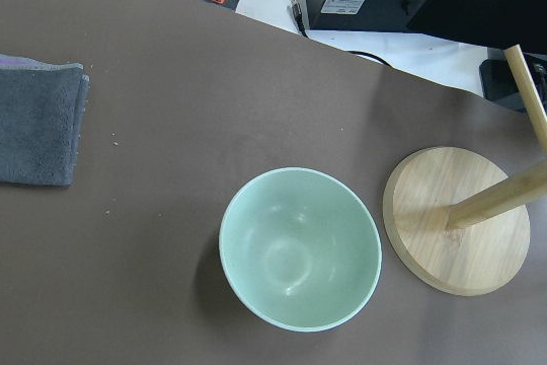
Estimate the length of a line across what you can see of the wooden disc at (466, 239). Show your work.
True size ≈ 14.9 cm
Opposite edges: (414, 153), (496, 288)
Size in the image = √((496 - 414)² + (288 - 153)²) = 158 px
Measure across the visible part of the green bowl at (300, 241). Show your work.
True size ≈ 13.4 cm
Opposite edges: (240, 189), (360, 310)
Size in the image = √((360 - 240)² + (310 - 189)²) = 170 px
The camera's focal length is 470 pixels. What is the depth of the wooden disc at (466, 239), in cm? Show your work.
Distance from the camera = focal length · true size / size in the image = 470 · 14.9 / 158 = 44.3 cm
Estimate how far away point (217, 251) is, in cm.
42.5
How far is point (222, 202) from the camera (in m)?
0.44
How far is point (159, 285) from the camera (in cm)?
40.8
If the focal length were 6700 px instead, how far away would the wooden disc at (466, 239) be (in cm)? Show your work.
Distance from the camera = focal length · true size / size in the image = 6700 · 14.9 / 158 = 631.8 cm
